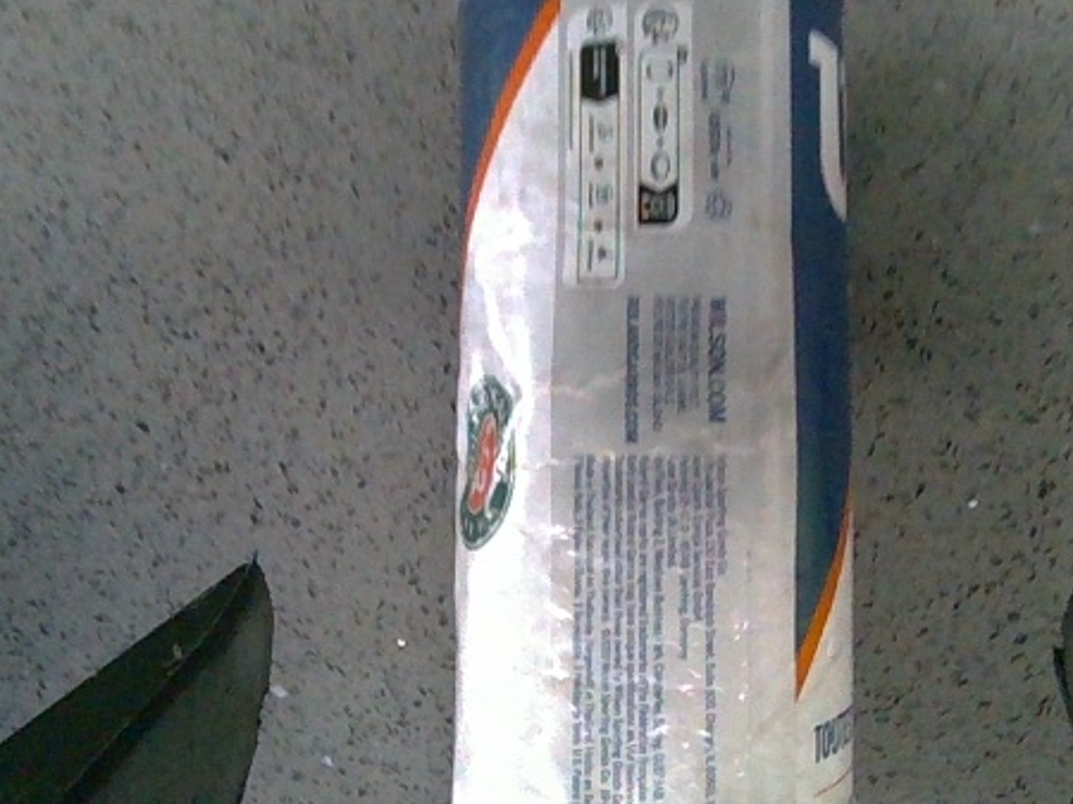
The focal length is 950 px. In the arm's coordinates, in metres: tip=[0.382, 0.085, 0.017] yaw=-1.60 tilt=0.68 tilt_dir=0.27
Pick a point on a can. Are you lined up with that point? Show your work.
Can: at (642, 449)
Spot straight below the gripper: (691, 568)
Offset right in the picture: about -0.008 m
Offset up in the picture: about 0.019 m
Picture right, in the arm's axes = (cos(yaw), sin(yaw)) = (cos(-1.60), sin(-1.60)) = (-0.029, -1.000)
Picture up, in the arm's axes = (-sin(yaw), cos(yaw)) = (1.000, -0.029)
Move = offset right * picture right + offset up * picture up = -0.008 * (-0.029, -1.000) + 0.019 * (1.000, -0.029) = (0.019, 0.007) m
New position = tip + move = (0.382, 0.085) + (0.019, 0.007) = (0.401, 0.092) m
Length of the move = sqrt(0.019^2 + 0.007^2) = 0.02025 m
Lined up (within 0.02 m)? 0.02025 >= 0.02, so no
